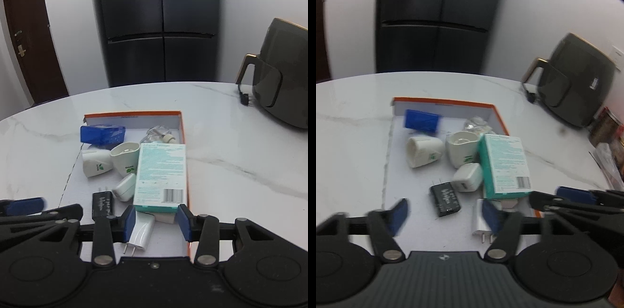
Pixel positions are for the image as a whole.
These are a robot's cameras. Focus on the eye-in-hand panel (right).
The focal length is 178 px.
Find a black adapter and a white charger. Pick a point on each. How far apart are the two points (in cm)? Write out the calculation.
Black adapter: at (445, 200), depth ≈ 25.5 cm
White charger: at (468, 177), depth ≈ 25.6 cm
Difference across the image ≈ 4.6 cm
Depth difference = 25.6 - 25.5 = 0.1 cm
Straight-line distance = sqrt(difference across the image^2 + depth difference^2) = sqrt(4.6^2 + 0.1^2) = 4.6 cm
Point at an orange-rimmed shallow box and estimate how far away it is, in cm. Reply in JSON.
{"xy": [500, 118], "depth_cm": 35.9}
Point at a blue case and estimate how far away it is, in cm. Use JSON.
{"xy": [422, 121], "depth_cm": 28.9}
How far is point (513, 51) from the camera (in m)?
0.969
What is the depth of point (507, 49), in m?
1.023
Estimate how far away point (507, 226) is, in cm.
8.3
